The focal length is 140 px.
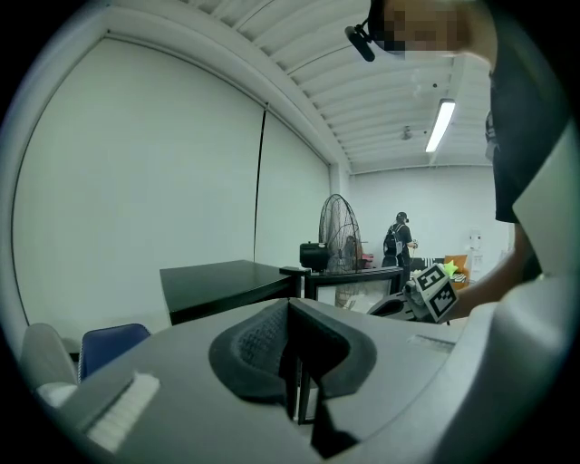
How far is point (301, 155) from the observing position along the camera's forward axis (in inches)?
69.03

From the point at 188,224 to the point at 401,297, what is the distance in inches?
40.00

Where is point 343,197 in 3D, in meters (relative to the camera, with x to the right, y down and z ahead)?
(1.082, -0.673, 2.612)

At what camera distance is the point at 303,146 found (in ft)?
5.900

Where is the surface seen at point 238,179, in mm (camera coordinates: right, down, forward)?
(-408, -401, 1011)

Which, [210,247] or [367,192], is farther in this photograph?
[367,192]

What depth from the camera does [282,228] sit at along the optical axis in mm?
1439

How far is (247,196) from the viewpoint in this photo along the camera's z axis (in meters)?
1.087

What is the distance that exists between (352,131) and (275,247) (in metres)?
2.266

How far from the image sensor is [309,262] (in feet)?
2.549

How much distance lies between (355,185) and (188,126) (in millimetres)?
3326

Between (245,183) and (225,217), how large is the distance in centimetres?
33.4

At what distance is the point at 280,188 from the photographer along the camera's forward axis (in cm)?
141.2

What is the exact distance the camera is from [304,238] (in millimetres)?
1783

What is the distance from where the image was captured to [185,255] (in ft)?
2.320

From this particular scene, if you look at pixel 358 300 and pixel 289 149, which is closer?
pixel 358 300

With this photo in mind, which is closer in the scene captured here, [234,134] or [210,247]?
[210,247]
